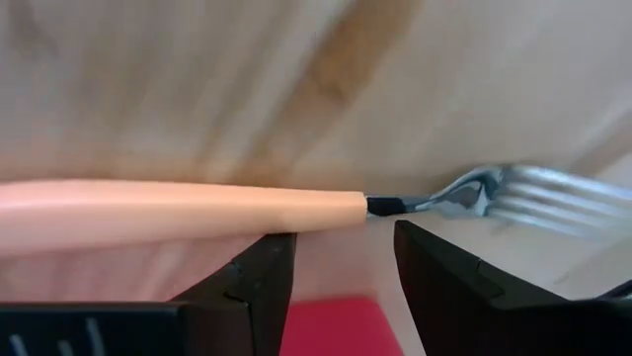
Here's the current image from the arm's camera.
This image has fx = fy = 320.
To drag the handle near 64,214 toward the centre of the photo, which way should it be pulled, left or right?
right

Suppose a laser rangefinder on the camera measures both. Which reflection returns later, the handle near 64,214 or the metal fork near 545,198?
the metal fork

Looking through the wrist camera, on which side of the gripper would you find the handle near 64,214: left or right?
left

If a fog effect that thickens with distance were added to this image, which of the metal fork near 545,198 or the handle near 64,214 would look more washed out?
the metal fork

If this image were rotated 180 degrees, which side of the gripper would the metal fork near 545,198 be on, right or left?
left

